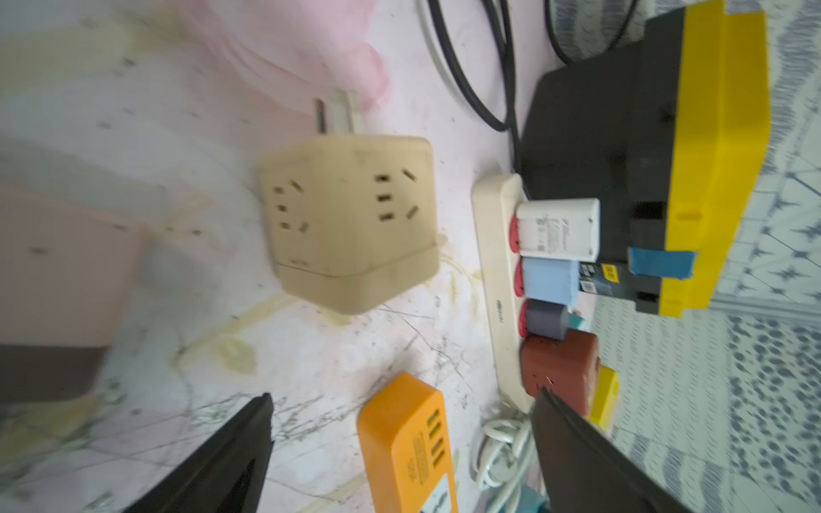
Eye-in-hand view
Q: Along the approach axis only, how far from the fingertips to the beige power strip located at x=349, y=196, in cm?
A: 2.9 cm
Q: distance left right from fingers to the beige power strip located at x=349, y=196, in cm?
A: left 1.8 cm
